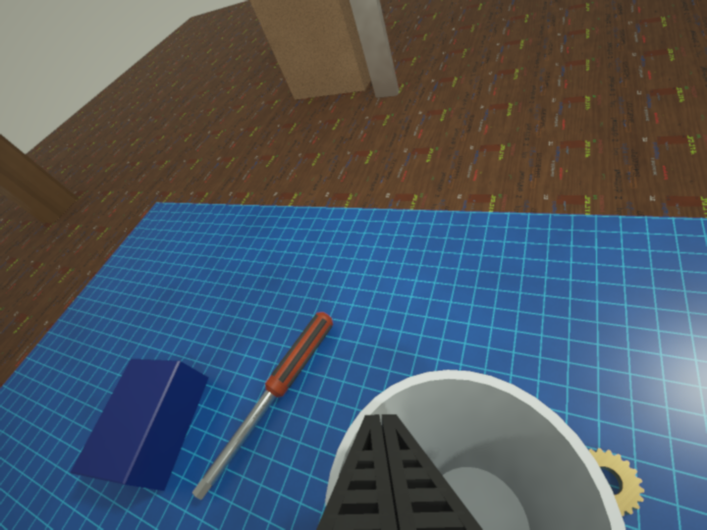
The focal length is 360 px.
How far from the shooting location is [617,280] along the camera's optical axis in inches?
9.27

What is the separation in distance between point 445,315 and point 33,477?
0.346 meters

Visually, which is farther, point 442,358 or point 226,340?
point 226,340

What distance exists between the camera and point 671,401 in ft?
0.620

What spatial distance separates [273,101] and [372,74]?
0.841 meters

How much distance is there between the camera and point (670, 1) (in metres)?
1.750

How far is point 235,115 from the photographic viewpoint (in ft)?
8.291

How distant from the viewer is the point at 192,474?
245 mm

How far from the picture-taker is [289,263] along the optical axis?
33.9 cm

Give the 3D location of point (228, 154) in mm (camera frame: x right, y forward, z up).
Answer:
(-773, 2207, 682)

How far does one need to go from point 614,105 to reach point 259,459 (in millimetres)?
1816

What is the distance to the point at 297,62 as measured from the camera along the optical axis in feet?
7.047

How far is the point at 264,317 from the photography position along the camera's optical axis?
0.309 meters

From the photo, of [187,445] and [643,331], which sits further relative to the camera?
[187,445]

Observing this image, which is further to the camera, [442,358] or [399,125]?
[399,125]

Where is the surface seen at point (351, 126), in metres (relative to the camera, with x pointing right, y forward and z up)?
(-0.014, 1.966, 0.764)

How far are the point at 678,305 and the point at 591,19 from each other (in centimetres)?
235.6
